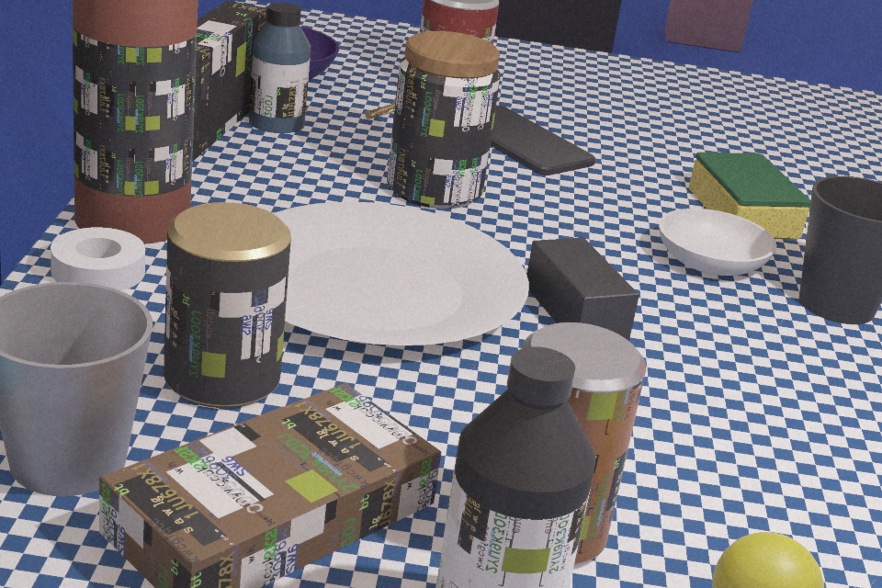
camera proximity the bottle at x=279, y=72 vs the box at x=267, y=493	the box
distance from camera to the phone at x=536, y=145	1258 mm
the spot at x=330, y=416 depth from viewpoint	768 mm
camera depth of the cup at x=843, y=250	998 mm
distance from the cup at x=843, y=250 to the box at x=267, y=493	512 mm
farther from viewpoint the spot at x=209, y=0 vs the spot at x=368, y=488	the spot at x=209, y=0
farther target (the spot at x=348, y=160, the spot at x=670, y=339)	the spot at x=348, y=160
